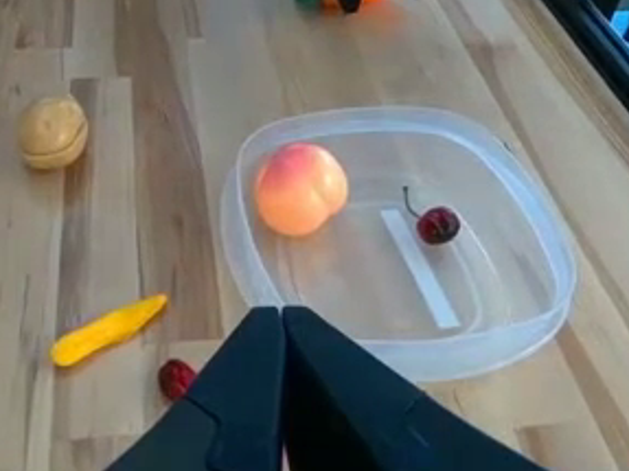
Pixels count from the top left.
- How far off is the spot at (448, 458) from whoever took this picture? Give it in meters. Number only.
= 0.065
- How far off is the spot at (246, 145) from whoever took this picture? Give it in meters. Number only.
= 0.468
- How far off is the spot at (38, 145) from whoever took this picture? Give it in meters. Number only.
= 0.408
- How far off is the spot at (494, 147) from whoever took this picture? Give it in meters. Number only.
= 0.503
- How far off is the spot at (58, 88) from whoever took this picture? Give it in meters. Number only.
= 0.483
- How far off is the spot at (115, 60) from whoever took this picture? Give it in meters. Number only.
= 0.514
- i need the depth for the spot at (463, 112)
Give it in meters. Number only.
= 0.527
